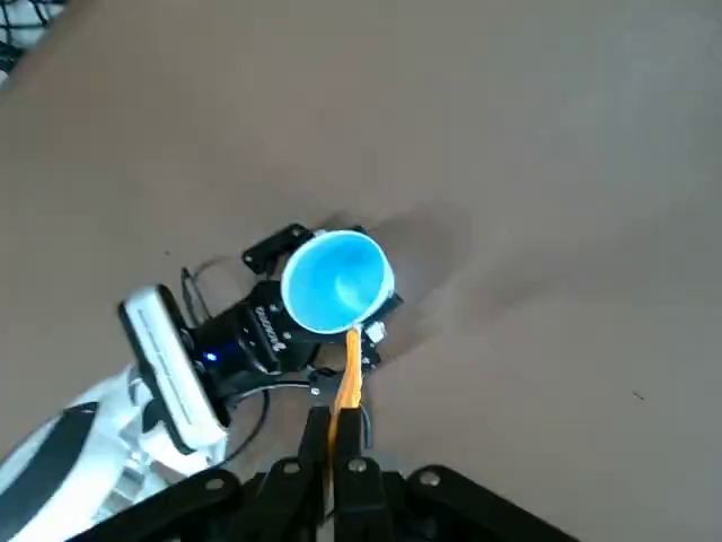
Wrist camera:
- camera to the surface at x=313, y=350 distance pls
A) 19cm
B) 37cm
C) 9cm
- B
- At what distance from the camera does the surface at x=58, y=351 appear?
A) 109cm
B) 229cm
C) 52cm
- C
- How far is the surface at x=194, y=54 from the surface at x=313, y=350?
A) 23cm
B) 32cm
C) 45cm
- B
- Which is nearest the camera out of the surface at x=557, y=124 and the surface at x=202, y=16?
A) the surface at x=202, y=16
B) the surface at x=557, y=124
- B
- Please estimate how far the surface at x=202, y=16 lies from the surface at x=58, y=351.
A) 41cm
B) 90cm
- A
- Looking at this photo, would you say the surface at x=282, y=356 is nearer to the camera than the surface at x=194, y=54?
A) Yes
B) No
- A
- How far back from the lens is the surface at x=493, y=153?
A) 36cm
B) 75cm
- A
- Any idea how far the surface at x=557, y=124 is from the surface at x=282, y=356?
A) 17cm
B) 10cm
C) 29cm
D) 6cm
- C
